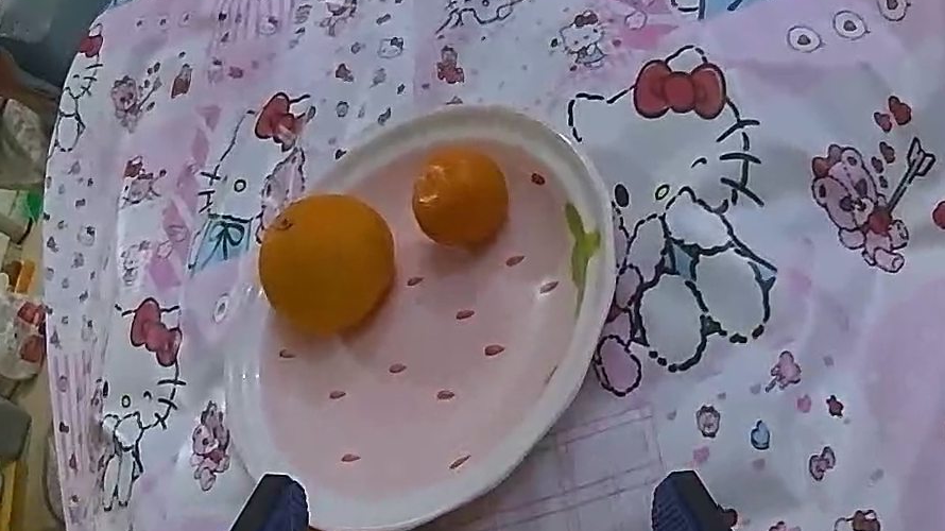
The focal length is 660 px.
Operator: Width across the small mandarin at (x=461, y=197), please. In cm, please. Don't use digits.
Robot: Four centimetres.
Operator: hey which is further back, the bedspread at (x=931, y=143) or the pink plate at (x=432, y=430)
Robot: The pink plate.
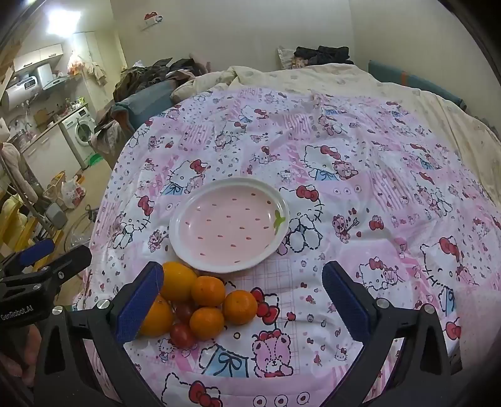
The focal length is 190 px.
Operator: Width across the empty pink strawberry-pattern plate at (x=230, y=224), please. In cm, please. Don't use digits.
Robot: Twenty centimetres.
Operator: hey which is further back, the cream duvet at (x=329, y=81) or the empty pink strawberry-pattern plate at (x=230, y=224)
Robot: The cream duvet.
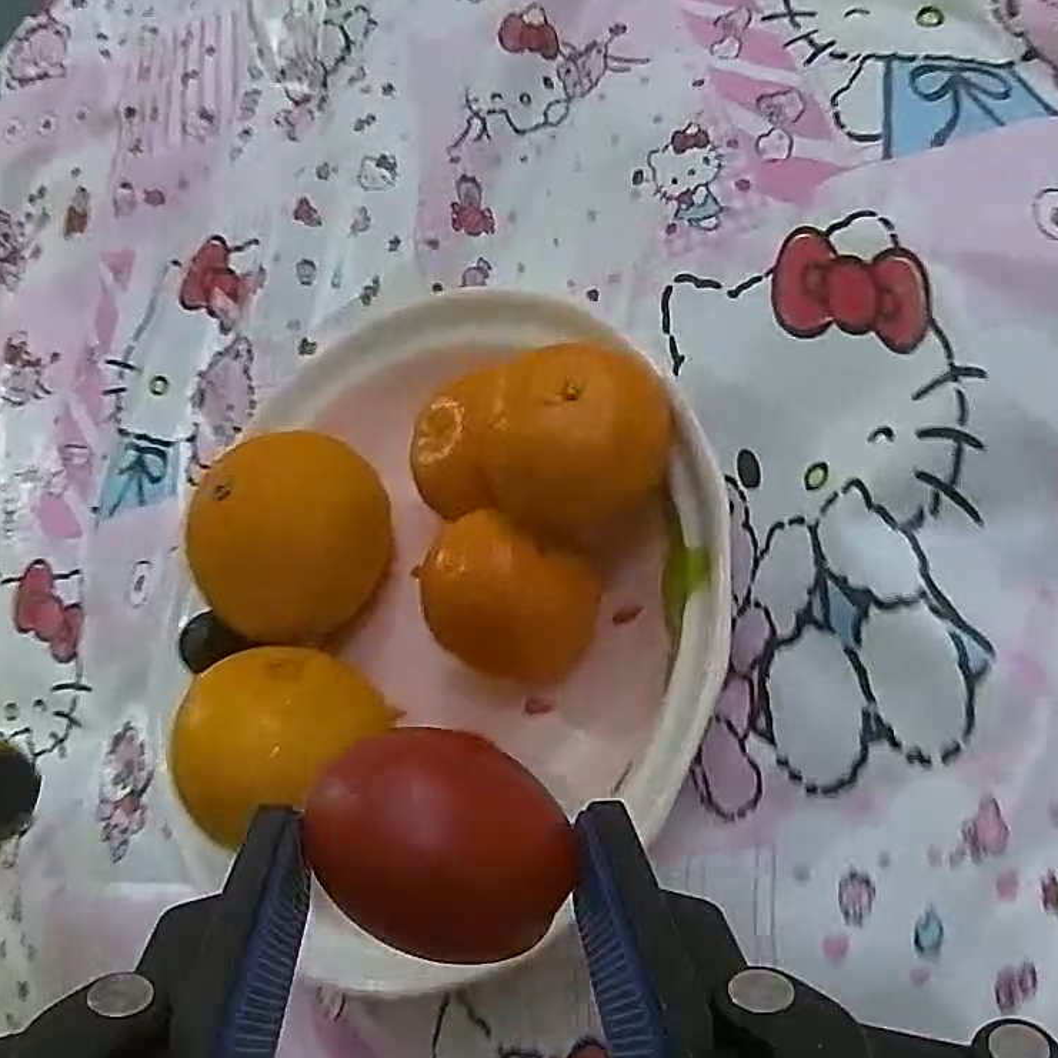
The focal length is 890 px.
Operator: Width across the red tomato at (x=439, y=861), please. In cm, please. Don't use digits.
Robot: Four centimetres.
